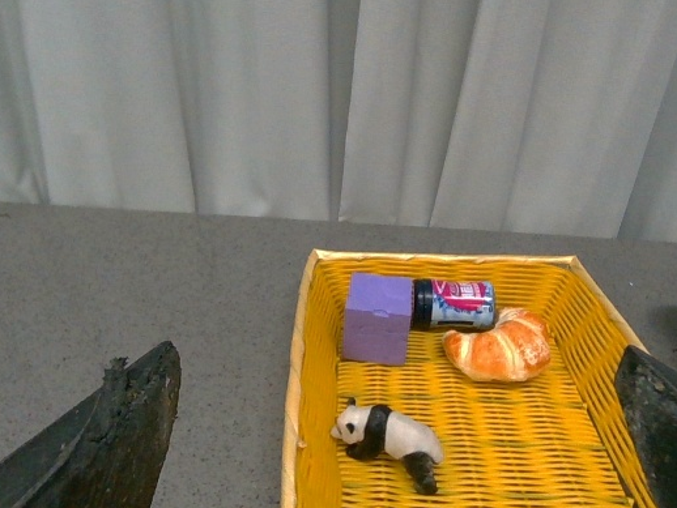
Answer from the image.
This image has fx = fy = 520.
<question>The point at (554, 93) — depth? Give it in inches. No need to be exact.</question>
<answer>25</answer>
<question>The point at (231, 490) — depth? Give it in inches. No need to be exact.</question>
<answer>15</answer>
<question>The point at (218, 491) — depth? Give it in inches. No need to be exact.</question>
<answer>15</answer>
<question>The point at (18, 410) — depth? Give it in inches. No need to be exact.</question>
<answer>17</answer>
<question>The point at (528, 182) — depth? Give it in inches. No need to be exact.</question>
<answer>27</answer>
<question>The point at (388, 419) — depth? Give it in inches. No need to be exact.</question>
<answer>15</answer>
